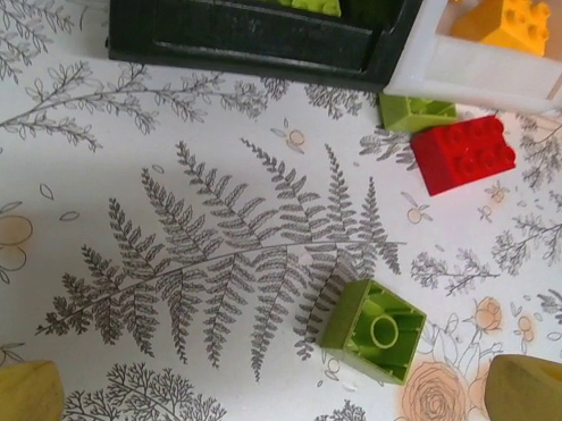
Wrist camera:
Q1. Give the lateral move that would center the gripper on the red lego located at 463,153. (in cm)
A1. Something like 9.8 centimeters right.

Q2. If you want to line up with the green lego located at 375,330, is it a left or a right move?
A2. Right, as far as I can tell.

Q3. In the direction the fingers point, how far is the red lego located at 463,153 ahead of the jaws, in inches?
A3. Still 5.7 inches.

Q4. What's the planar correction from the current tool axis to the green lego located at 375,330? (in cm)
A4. Move 4.4 centimeters right and 5.2 centimeters down.

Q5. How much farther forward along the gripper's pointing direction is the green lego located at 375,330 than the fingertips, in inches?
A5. I'd say 3.0 inches.

